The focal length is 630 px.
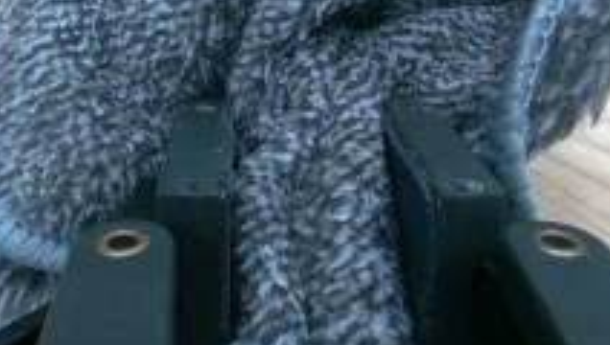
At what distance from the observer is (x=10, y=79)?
0.089 m

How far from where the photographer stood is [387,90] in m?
0.100

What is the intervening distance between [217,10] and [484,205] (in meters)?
0.047

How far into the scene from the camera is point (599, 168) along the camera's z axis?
0.155 meters

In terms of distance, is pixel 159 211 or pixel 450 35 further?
pixel 450 35

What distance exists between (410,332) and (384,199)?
1.7cm

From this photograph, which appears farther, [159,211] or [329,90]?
[329,90]

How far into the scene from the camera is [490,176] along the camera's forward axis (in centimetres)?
8.0

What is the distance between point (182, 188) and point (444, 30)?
0.054 metres

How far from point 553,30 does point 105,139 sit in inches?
2.69

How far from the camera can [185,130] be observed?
0.087m

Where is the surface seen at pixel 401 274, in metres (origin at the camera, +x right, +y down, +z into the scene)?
(0.012, 0.013, 0.085)

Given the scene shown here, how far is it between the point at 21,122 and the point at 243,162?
1.30 inches

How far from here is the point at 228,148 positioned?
0.085 metres

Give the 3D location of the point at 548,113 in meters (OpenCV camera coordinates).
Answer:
(0.038, -0.010, 0.102)

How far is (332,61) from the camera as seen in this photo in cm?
9.8

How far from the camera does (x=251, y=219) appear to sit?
0.277 feet

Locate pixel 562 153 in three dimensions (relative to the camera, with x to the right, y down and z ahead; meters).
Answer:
(0.062, -0.005, 0.156)

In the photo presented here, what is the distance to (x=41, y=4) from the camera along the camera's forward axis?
9.0 centimetres

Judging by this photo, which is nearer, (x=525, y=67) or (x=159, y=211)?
(x=159, y=211)

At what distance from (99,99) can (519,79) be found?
63 millimetres
